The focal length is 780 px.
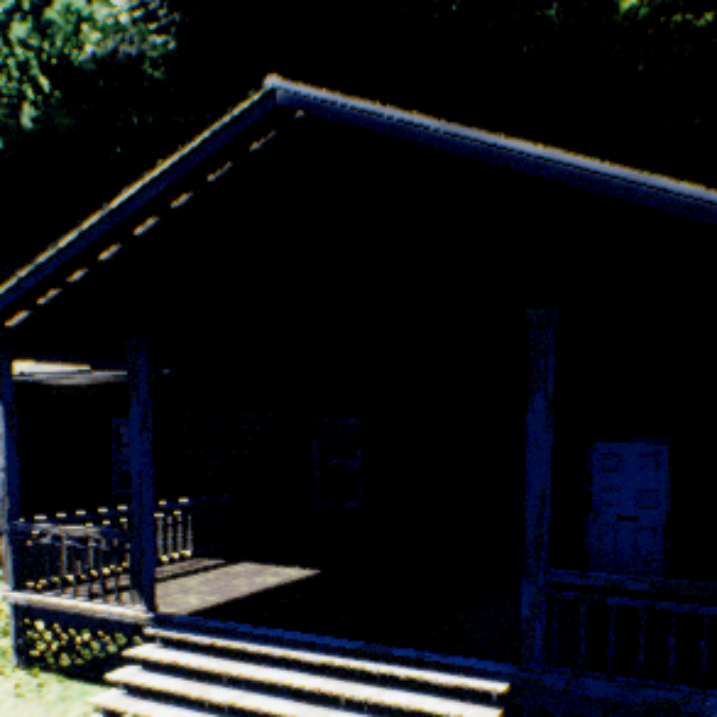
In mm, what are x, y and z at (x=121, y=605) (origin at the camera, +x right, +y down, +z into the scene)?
(-3069, 3224, 9654)

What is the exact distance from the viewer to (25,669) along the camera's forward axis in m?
10.3

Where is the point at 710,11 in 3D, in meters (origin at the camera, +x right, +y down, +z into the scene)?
(8.61, -8.10, 21.40)

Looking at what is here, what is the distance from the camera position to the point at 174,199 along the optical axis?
946 centimetres

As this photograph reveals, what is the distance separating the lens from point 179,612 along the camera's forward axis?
973 cm

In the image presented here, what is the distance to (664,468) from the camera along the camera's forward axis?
11.4 metres

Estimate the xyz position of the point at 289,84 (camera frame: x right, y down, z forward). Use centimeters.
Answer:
(-65, -247, 814)

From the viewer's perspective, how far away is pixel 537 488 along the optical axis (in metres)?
7.23

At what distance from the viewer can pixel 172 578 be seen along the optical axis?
12.0 m

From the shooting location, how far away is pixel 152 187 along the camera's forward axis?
903 cm

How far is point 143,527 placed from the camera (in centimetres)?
950

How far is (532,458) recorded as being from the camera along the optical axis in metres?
7.28
